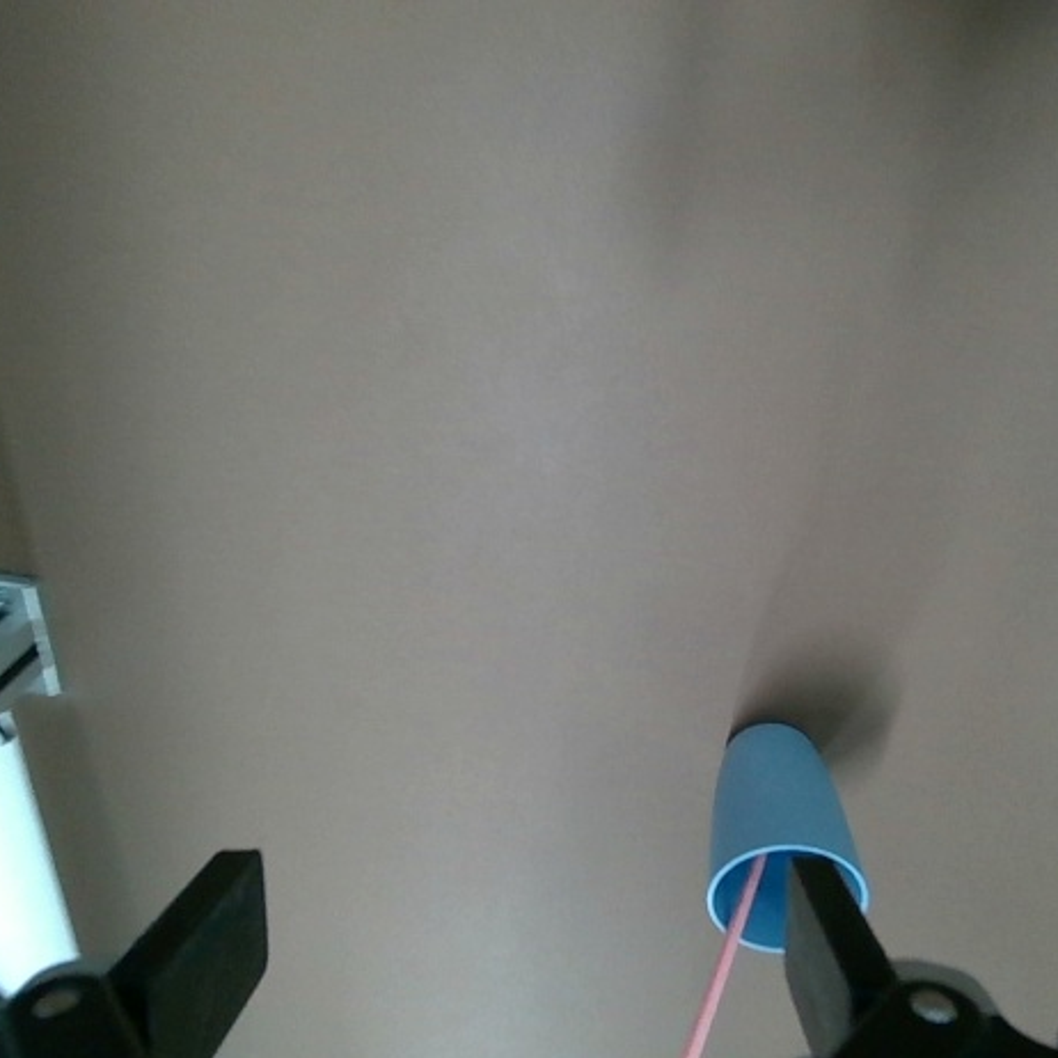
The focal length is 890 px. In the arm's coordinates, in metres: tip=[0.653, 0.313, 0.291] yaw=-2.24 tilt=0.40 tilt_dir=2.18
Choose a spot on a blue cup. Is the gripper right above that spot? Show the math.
Blue cup: pixel (779, 811)
Spot straight below the gripper: (636, 388)
Offset right in the picture ~ 0.077 m
Offset up in the picture ~ -0.185 m
Picture right, in the arm's axes = (cos(yaw), sin(yaw)) = (cos(-2.24), sin(-2.24)) = (-0.620, -0.784)
Picture up, in the arm's axes = (-sin(yaw), cos(yaw)) = (0.784, -0.620)
Move = offset right * picture right + offset up * picture up = 0.077 * (-0.620, -0.784) + (-0.185) * (0.784, -0.620) = (-0.193, 0.054) m
New position = tip + move = (0.653, 0.313) + (-0.193, 0.054) = (0.460, 0.367) m
Length of the move = sqrt((-0.193)**2 + 0.054**2) = 0.200 m
Lined up (within 0.02 m)? 0.200 >= 0.02, so no
